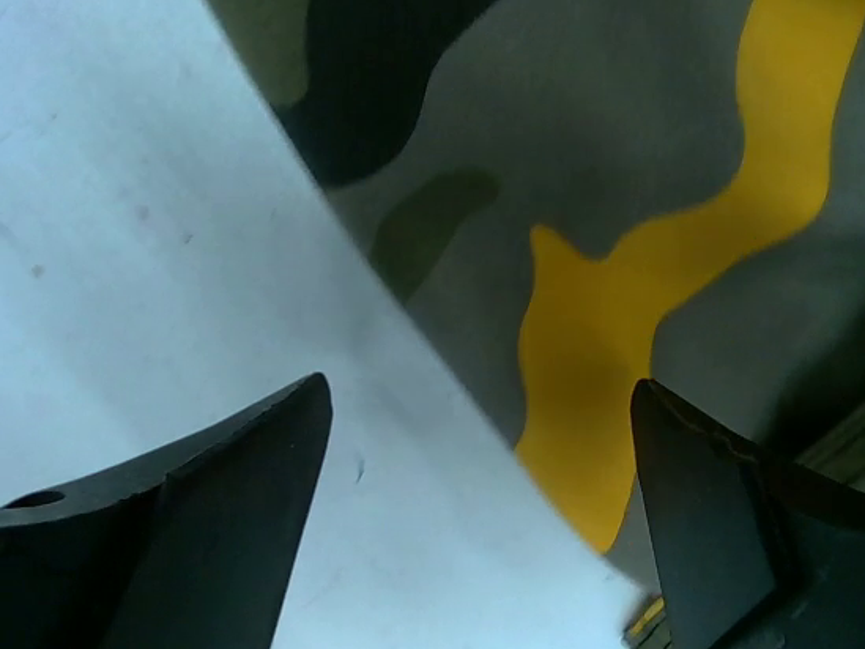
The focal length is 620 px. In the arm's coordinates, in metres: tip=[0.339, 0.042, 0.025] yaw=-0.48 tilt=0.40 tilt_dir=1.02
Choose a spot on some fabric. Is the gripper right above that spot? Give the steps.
Fabric: at (705, 166)
Where the gripper would land: (479, 365)
Gap right in the image ~ 0.051 m
Gap up in the image ~ 0.052 m
Image right, in the arm's axes = (cos(yaw), sin(yaw)) = (cos(-0.48), sin(-0.48)) = (0.887, -0.462)
Image up, in the arm's axes = (-sin(yaw), cos(yaw)) = (0.462, 0.887)
Move = gap right * image right + gap up * image up = 0.051 * (0.887, -0.462) + 0.052 * (0.462, 0.887) = (0.069, 0.023) m
Goal = tip + move = (0.339, 0.042) + (0.069, 0.023) = (0.408, 0.065) m
Distance to move = sqrt(0.069**2 + 0.023**2) = 0.073 m
Lined up (within 0.02 m)? 0.073 >= 0.02, so no
